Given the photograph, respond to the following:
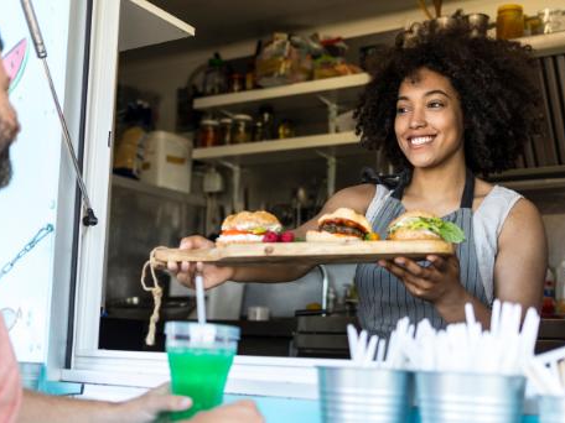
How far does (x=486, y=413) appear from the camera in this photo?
34.9 inches

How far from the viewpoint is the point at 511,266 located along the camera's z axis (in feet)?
5.88

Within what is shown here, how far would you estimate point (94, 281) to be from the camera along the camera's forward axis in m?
1.89

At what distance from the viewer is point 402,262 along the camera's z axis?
144 cm

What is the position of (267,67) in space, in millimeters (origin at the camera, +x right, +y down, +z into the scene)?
(-92, -856, 4476)

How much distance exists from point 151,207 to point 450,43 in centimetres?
289

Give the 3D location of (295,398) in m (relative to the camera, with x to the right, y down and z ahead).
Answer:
(0.02, 0.34, 1.37)

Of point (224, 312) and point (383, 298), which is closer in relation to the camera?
point (383, 298)

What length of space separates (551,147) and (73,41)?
8.64ft

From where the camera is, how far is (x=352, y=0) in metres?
4.42

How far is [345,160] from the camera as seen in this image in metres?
4.73

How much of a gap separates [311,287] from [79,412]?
10.6ft

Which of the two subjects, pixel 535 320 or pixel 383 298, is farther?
pixel 383 298

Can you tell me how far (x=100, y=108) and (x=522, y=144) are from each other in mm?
1225

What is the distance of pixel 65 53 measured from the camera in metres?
1.87

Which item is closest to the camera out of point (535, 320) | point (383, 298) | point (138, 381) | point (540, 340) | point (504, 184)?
point (535, 320)

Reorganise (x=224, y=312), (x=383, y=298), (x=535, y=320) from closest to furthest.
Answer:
1. (x=535, y=320)
2. (x=383, y=298)
3. (x=224, y=312)

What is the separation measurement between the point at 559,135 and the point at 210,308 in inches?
87.8

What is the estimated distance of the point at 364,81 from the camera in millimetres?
4104

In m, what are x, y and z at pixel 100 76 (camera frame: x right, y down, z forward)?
(-0.47, -0.35, 1.96)

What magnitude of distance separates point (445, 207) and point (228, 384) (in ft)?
2.74

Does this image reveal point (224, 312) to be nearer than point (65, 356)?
No

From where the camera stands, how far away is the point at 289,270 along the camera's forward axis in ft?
6.63
